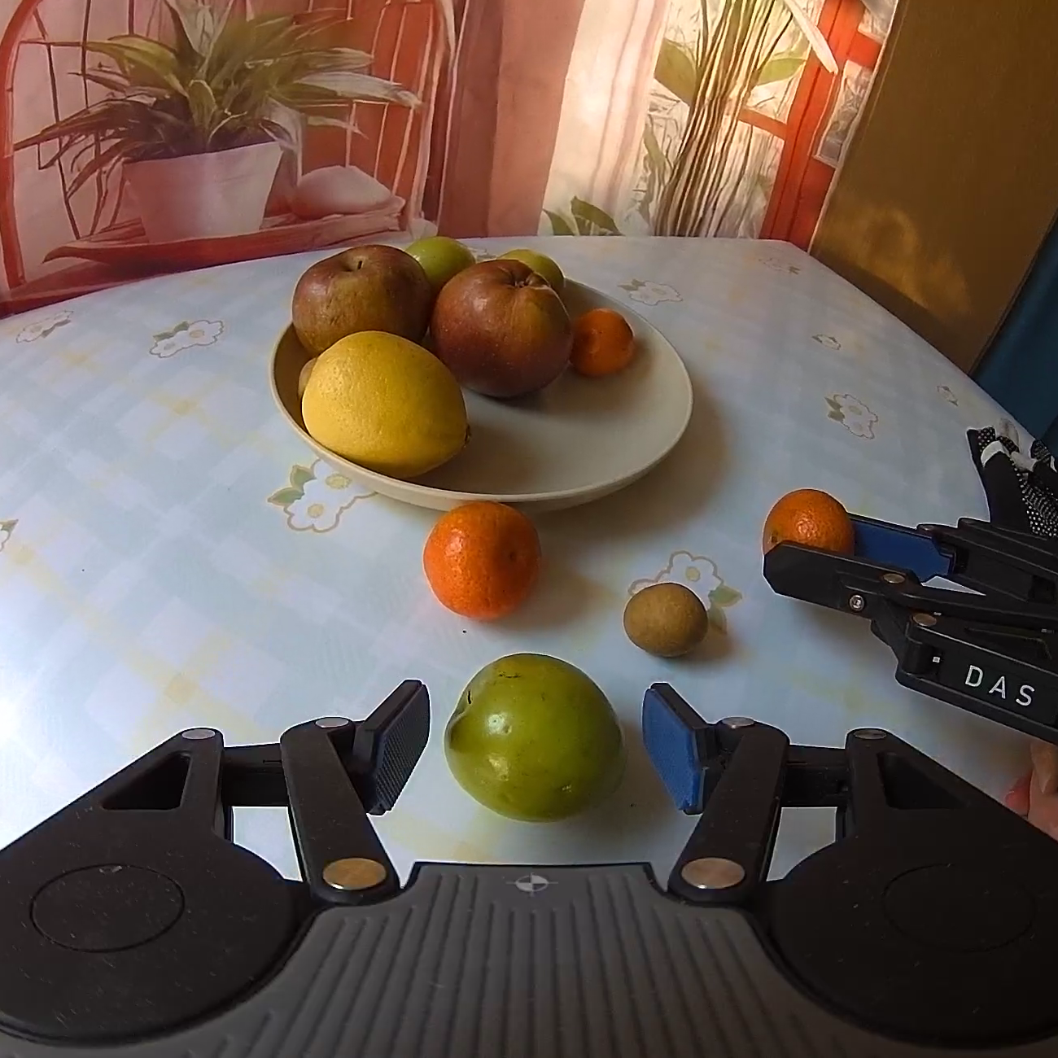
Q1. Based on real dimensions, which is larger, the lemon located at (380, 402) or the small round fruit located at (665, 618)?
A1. the lemon

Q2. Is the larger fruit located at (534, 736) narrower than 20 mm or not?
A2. nope

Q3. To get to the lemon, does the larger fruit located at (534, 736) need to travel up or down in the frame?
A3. up

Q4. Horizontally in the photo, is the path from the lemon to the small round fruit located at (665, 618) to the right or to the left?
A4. right

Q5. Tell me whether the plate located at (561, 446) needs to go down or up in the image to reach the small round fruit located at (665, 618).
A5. down

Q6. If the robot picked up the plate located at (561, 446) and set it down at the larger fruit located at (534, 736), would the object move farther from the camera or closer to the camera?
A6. closer

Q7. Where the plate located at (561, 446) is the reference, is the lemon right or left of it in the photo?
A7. left

